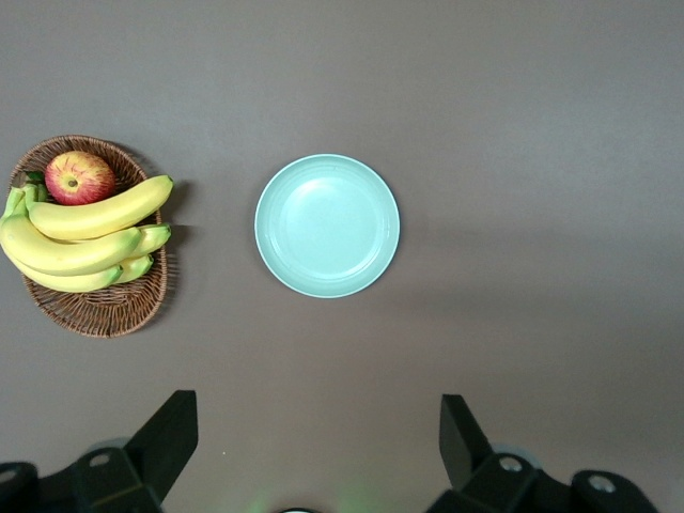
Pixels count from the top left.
Input: Can you see whether the red-yellow apple or the brown wicker basket is farther from the camera?
Output: brown wicker basket
Input: how wide is the mint-green plate, more than 8 centimeters?
Output: Yes.
Input: distance camera the mint-green plate
(Unit: centimetres) A rough figure will do. Number only.
Output: 59
